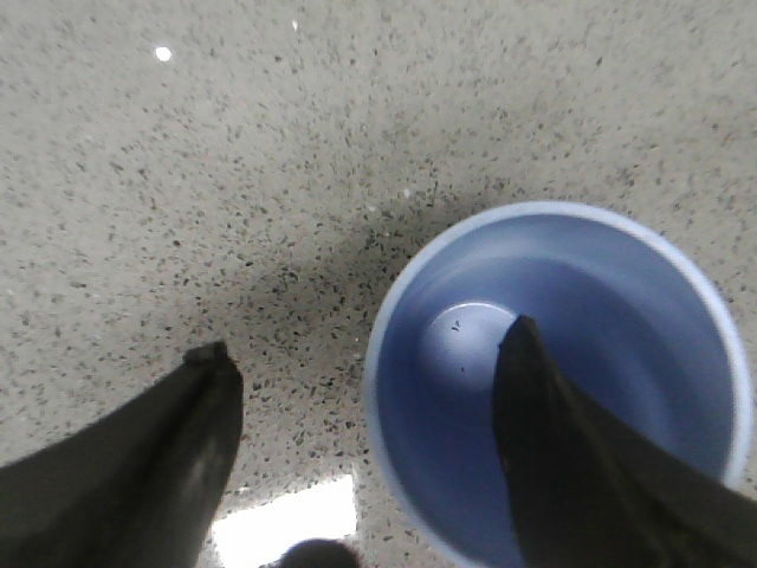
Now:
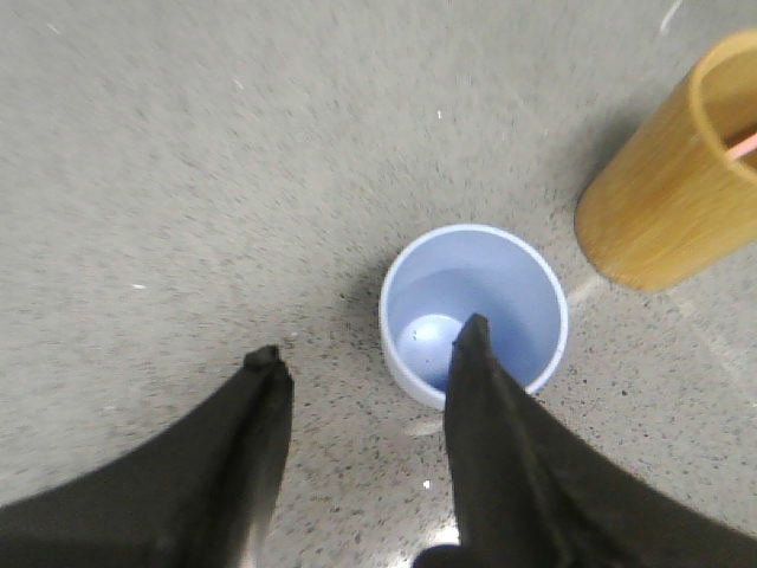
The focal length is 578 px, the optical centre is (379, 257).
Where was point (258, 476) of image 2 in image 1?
on the gripper
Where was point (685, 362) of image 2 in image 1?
out of view
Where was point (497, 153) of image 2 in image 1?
out of view
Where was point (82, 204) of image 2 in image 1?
out of view
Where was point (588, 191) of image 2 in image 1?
out of view
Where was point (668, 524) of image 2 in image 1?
on the gripper
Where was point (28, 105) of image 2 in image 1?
out of view
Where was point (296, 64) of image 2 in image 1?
out of view
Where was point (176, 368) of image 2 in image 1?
[462, 177]
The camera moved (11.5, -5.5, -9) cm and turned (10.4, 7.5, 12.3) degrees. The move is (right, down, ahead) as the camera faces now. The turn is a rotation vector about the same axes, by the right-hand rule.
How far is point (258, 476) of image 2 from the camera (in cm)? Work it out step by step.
Same point in image 1: it moves with the camera, so can't triangulate
Depth by eye: about 9.4 cm
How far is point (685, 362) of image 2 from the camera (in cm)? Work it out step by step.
Same point in image 1: out of view, so can't triangulate
Depth by eye: about 34.4 cm
